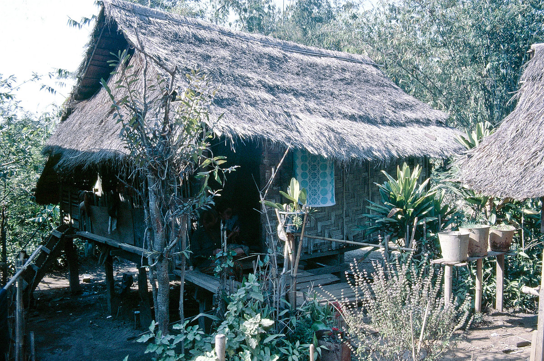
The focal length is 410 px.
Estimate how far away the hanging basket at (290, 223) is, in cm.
393.8
